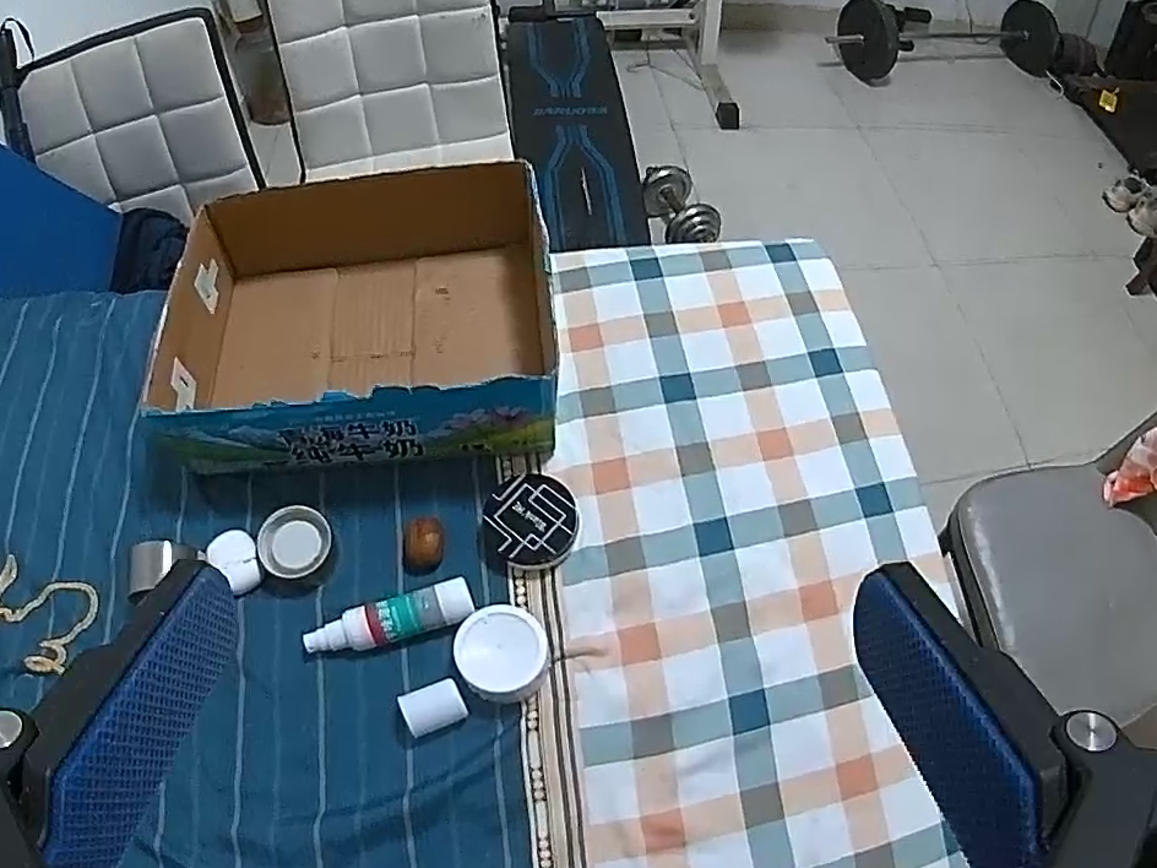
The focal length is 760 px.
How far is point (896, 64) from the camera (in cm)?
226.5
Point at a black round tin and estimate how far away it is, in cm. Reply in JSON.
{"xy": [532, 522], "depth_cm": 55.8}
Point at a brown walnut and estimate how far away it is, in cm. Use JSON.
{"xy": [425, 541], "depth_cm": 55.4}
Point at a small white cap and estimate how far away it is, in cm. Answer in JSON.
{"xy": [428, 706], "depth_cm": 47.0}
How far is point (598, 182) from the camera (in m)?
1.676
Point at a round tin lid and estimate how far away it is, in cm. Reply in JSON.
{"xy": [293, 544], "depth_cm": 55.5}
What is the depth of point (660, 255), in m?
0.752
